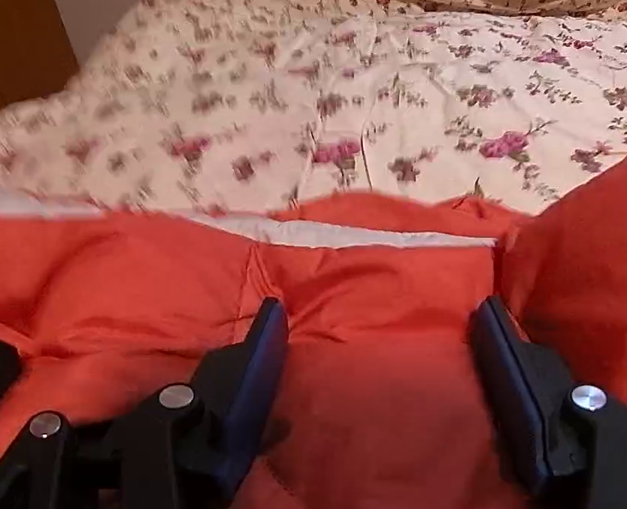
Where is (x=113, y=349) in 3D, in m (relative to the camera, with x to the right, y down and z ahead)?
(-0.054, 0.026, 0.114)

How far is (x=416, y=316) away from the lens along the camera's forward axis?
11.7cm

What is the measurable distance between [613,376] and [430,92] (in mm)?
240

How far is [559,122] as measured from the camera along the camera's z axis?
0.773 ft

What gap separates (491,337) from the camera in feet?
0.314

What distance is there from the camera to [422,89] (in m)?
0.282

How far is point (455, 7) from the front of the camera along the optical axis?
706 millimetres

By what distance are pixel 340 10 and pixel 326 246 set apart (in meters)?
0.765

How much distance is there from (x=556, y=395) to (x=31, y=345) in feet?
0.462

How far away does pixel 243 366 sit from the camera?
91 millimetres

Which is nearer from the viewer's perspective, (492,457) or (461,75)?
(492,457)

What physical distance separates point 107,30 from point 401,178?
5.214ft

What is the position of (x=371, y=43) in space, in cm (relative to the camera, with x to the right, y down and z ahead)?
(6.0, -23.1, 46.7)

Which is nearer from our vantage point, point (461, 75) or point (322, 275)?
point (322, 275)

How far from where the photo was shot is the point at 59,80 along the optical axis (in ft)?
4.776

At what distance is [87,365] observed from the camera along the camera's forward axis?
110mm

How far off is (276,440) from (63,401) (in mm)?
56

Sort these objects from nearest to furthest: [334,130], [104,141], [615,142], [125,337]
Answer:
[125,337], [615,142], [334,130], [104,141]

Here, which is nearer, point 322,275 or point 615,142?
point 322,275

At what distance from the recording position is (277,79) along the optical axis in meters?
0.332

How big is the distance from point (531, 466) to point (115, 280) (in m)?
0.114

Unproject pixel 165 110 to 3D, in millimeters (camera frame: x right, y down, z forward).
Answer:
(-116, -107, 332)

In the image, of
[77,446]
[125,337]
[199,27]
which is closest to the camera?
[77,446]
